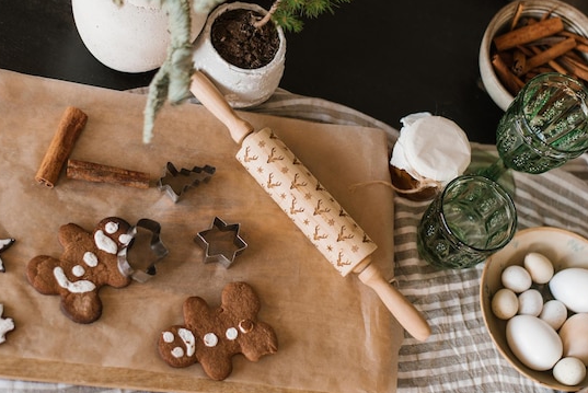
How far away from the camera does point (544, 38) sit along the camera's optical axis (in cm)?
111

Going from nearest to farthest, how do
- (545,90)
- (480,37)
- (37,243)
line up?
(37,243) < (545,90) < (480,37)

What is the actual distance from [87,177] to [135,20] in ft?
0.70

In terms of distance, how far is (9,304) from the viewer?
0.80m

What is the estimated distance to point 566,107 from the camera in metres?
1.01

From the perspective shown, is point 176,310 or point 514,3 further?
point 514,3

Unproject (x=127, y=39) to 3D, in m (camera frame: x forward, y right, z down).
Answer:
(0.88, -0.22, -0.21)

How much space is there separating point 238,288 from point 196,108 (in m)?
0.27

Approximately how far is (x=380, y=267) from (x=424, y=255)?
0.29ft

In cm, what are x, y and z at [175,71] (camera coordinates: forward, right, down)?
(61, -11, -11)

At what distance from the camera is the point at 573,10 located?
42.9 inches

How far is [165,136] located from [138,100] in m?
0.06

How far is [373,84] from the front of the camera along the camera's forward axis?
112 cm

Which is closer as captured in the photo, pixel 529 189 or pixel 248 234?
pixel 248 234

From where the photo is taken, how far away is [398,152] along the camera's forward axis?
39.3 inches

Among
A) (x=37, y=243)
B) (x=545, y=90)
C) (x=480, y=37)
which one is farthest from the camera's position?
(x=480, y=37)

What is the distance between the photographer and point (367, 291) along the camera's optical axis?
3.12ft

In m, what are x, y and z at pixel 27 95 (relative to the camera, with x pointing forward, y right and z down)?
(0.89, -0.36, -0.13)

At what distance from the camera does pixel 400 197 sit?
1.06 m

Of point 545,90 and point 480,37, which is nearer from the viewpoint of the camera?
point 545,90

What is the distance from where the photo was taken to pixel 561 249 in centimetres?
104

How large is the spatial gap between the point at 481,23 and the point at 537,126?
0.27 m

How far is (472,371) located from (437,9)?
616mm
